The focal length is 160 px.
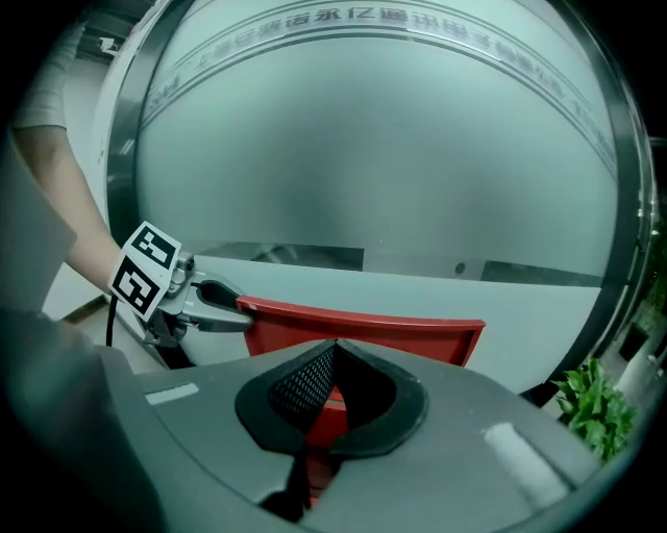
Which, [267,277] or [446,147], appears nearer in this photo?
[446,147]

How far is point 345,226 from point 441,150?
20.3 centimetres

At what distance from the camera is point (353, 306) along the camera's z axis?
0.293m

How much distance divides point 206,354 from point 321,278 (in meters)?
0.563

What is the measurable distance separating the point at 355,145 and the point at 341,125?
0.042 meters

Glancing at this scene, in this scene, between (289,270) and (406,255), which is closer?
(406,255)

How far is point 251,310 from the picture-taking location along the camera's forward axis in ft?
0.645

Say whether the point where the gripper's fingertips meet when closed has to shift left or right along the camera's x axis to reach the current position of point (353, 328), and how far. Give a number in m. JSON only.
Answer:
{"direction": "right", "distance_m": 0.028}

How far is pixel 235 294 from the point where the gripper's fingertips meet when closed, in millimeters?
177

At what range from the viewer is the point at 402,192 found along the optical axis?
0.728 ft

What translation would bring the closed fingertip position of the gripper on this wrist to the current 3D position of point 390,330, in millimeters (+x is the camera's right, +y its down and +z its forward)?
(70, 26, 60)

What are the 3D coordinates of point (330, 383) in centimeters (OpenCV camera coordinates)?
(-0.3, 8.5, 9.3)

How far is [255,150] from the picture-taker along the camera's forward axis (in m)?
0.229

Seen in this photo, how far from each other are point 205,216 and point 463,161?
51.2cm

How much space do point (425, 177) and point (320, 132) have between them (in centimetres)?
18.1

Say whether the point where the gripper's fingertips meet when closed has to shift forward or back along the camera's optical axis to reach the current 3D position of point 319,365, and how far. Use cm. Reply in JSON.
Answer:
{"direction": "back", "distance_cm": 2.3}

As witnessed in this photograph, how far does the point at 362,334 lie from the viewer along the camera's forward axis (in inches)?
6.75

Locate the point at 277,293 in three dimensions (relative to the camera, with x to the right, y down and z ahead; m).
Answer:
(-0.119, 0.064, 0.310)

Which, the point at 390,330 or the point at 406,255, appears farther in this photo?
the point at 406,255

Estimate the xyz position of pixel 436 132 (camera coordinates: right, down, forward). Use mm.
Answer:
(160, -206, 181)

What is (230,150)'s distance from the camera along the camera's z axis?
0.233m

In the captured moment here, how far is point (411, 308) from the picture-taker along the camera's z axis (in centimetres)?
27.8

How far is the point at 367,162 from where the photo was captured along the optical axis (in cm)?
21.6

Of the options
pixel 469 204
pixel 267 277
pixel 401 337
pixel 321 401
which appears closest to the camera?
pixel 321 401

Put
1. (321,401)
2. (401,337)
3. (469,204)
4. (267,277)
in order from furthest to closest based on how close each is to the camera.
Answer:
1. (267,277)
2. (469,204)
3. (401,337)
4. (321,401)

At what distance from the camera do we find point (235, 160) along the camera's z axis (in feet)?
0.784

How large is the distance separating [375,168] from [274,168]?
16.8 cm
